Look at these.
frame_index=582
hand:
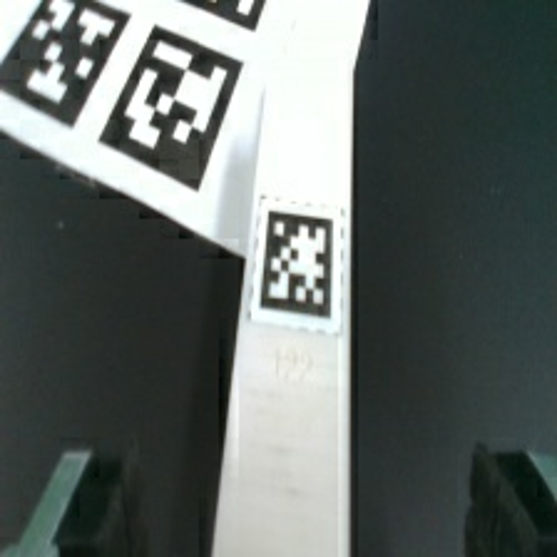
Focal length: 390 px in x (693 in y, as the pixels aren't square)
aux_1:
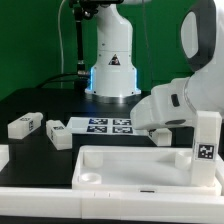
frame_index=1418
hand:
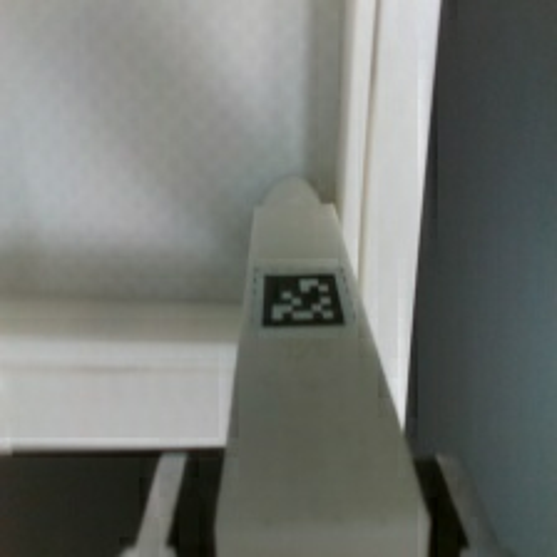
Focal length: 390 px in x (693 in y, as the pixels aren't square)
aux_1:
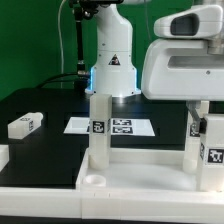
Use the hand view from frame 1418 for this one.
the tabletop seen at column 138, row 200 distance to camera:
7.0 inches
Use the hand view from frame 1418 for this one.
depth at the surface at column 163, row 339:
6.7 inches
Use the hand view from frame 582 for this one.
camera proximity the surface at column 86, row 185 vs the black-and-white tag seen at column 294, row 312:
the black-and-white tag seen at column 294, row 312
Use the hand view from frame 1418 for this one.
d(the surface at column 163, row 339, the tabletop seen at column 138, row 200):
1.5 inches
